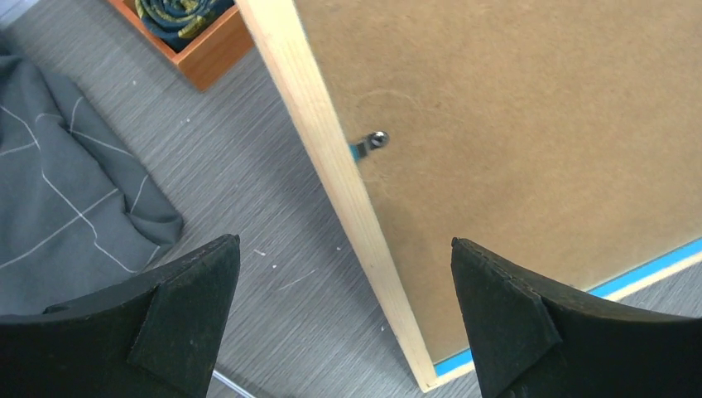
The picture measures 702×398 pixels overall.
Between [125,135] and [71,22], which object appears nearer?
[125,135]

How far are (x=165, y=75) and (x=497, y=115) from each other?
324 millimetres

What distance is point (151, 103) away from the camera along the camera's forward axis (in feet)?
1.12

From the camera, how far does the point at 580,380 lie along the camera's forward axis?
0.07 m

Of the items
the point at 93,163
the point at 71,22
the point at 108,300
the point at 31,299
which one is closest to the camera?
the point at 108,300

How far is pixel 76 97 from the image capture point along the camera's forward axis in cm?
32.8

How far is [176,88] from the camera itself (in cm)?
34.3

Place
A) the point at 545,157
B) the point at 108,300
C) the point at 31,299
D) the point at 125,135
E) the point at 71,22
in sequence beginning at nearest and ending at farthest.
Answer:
the point at 108,300 → the point at 545,157 → the point at 31,299 → the point at 125,135 → the point at 71,22

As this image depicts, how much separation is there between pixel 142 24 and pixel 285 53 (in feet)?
0.87

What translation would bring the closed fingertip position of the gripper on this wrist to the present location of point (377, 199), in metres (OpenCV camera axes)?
(0.014, -0.019, 0.009)

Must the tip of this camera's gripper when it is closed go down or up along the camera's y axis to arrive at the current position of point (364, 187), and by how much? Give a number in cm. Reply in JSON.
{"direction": "up", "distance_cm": 2.4}

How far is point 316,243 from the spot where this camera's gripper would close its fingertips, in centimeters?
15.5

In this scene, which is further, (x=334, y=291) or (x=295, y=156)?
(x=295, y=156)

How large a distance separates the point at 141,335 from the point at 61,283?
0.914 feet

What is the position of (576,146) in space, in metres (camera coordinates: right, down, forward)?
(0.116, -0.028, 0.182)

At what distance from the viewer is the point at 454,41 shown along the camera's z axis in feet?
0.43

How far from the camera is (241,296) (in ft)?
0.97

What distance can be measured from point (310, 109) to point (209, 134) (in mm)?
240

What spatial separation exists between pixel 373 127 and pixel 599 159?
137 millimetres

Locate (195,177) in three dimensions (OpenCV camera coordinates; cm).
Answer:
(-14.0, -2.2, 32.2)

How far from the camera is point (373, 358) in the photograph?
279 mm

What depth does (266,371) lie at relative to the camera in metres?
0.28

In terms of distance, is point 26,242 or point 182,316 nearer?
point 182,316

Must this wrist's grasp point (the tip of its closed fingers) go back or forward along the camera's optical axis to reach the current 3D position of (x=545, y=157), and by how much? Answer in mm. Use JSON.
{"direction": "forward", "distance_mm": 29}

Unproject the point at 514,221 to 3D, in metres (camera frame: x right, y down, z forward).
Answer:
(0.090, 0.011, 0.196)

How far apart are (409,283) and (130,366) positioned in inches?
5.63

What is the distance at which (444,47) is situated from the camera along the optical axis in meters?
0.13
